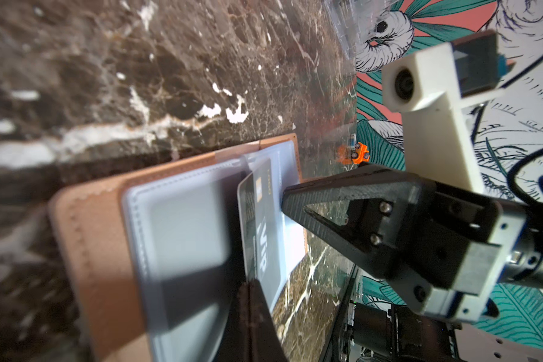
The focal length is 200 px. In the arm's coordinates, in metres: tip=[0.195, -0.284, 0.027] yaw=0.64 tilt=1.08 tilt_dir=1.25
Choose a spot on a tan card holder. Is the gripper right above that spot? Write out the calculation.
Tan card holder: at (87, 221)
Spot straight below the gripper: (222, 282)
Offset right in the image ≈ -0.061 m
Offset up in the image ≈ 0.037 m
Image right, in the arm's axes = (cos(yaw), sin(yaw)) = (cos(0.64), sin(0.64)) = (0.802, 0.597)
Image up, in the arm's axes = (-sin(yaw), cos(yaw)) = (-0.597, 0.802)
Move = offset right × image right + offset up × image up = -0.061 × (0.802, 0.597) + 0.037 × (-0.597, 0.802) = (-0.071, -0.007) m
Target = tip + move = (0.195, -0.284) + (-0.071, -0.007) = (0.124, -0.291) m
Distance to move = √((-0.071)² + (-0.007)²) = 0.071 m
Lined up (within 0.02 m)? 0.071 ≥ 0.02, so no
